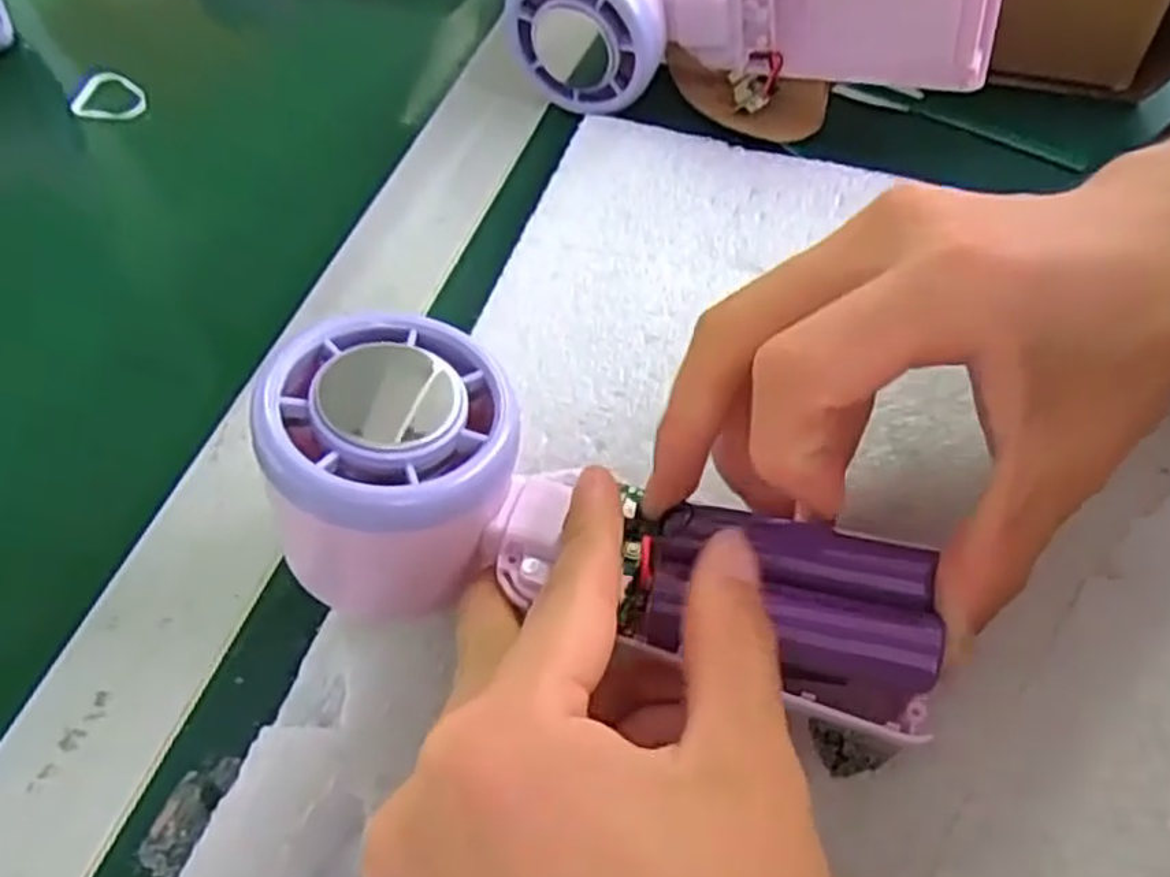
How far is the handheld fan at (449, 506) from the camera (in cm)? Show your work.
Opposite edges: (251, 432), (932, 598)
Actual size ≈ 16.5 cm
Size in pixels = √((932 - 251)² + (598 - 432)²) = 701 px
Focal length ≈ 880 px
Depth = focal length · actual size / size in pixels = 880 · 16.5 / 701 = 20.7 cm
